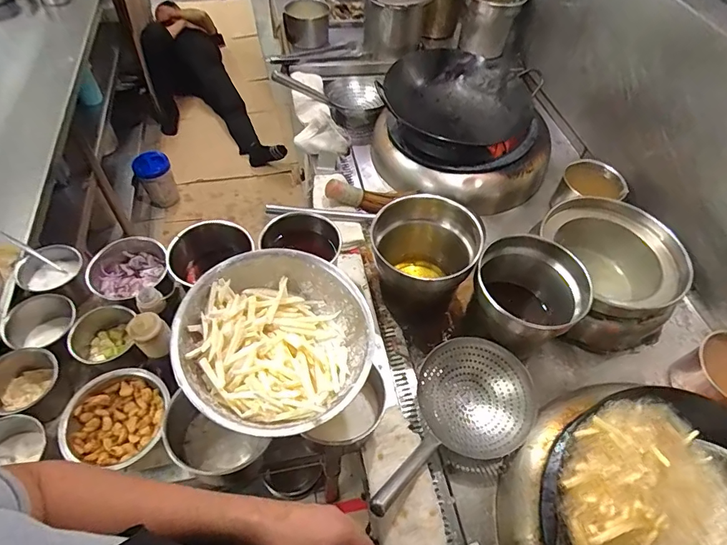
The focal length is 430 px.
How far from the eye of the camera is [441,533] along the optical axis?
2.359 feet

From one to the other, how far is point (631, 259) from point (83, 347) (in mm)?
1223

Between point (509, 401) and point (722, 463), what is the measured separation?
346 millimetres

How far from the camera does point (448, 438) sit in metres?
0.889

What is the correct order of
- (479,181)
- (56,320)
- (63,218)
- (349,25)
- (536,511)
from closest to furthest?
(536,511), (56,320), (479,181), (63,218), (349,25)

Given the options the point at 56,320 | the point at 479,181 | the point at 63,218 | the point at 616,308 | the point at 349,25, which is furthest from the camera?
the point at 349,25

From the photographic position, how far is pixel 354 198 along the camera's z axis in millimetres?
1139

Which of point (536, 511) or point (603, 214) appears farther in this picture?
point (603, 214)

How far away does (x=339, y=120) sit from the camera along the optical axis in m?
1.618

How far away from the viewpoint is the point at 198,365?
2.141 ft

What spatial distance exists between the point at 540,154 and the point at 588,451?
855 mm

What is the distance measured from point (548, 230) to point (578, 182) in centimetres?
23.3

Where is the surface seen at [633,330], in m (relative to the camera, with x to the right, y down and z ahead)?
(0.623, 0.133, 0.996)

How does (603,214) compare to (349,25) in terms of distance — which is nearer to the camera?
(603,214)

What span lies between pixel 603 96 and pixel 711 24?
349 mm

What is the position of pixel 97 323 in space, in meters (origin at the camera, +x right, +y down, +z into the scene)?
(-0.532, 0.103, 0.861)

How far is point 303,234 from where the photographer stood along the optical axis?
1007 mm

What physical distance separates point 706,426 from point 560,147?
3.384ft

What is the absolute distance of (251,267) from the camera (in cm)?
74.2

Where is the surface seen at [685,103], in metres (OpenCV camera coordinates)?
(0.804, -0.423, 1.079)

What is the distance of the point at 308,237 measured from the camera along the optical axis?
3.333ft

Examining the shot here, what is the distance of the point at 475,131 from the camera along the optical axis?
4.251 feet
